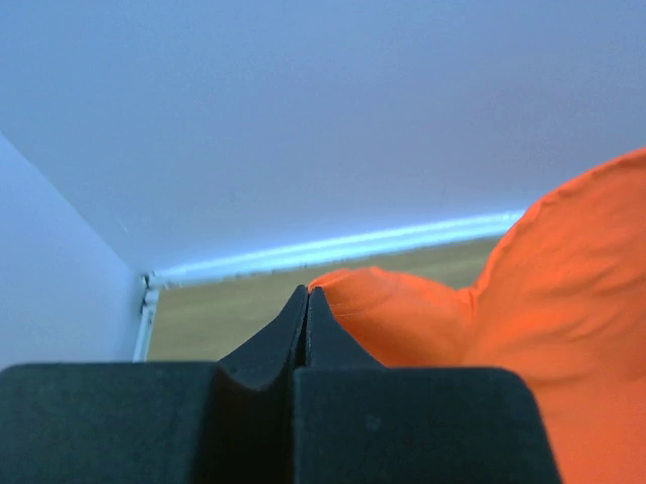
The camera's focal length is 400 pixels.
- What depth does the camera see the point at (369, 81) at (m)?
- The depth is 0.446 m.
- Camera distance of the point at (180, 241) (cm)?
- Looks like 61.6 cm.
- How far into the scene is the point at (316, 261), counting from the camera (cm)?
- Approximately 63.4 cm.
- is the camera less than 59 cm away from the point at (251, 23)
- Yep
